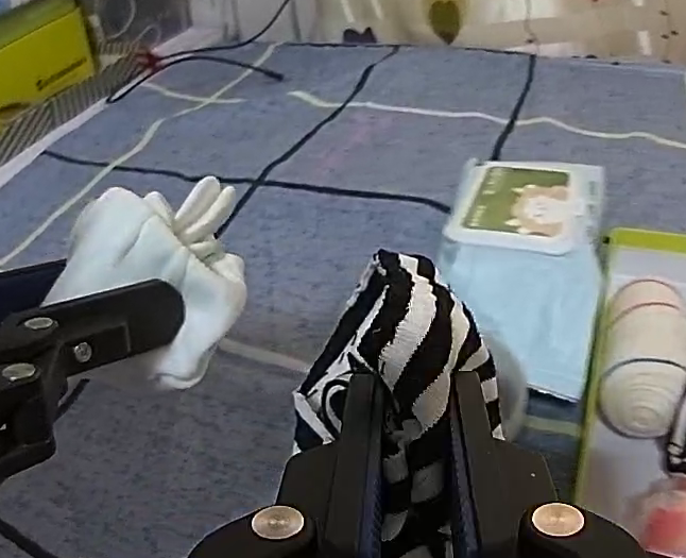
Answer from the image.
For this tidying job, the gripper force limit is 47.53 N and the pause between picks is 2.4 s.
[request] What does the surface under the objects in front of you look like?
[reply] It is a grey-blue fabric-like covering with dark and pale lines crossing it.
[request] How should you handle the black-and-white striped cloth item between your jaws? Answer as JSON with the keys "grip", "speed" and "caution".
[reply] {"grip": "gentle but firm enough to hold the fabric", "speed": "slow", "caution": "avoid snagging nearby items with loose folds"}
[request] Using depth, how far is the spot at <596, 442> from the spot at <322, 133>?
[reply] About 14.8 in.
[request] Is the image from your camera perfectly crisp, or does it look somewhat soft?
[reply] The image looks somewhat soft, with fine details and small print hard to make out.
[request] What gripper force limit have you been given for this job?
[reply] 47.53 N
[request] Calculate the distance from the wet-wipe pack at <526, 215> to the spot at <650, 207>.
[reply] About 6.4 in.
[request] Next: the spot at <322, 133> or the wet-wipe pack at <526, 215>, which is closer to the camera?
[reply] The wet-wipe pack at <526, 215>.
